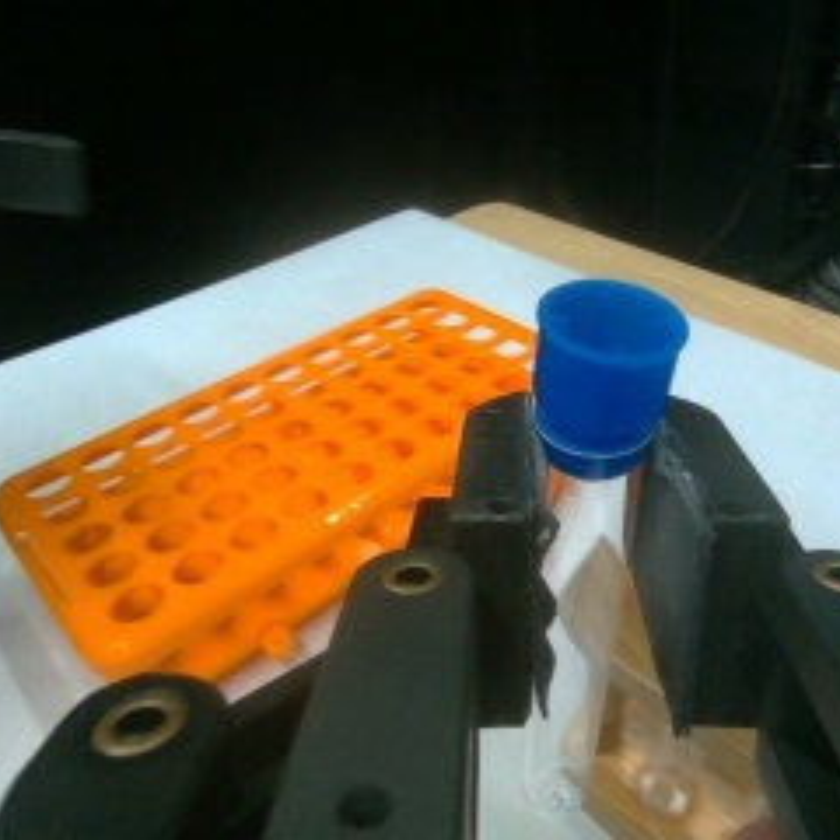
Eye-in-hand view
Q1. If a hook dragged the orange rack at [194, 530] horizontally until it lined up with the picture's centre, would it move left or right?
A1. right

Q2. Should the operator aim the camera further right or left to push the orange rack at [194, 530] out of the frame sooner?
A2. right

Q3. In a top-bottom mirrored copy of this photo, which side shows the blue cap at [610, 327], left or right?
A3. right

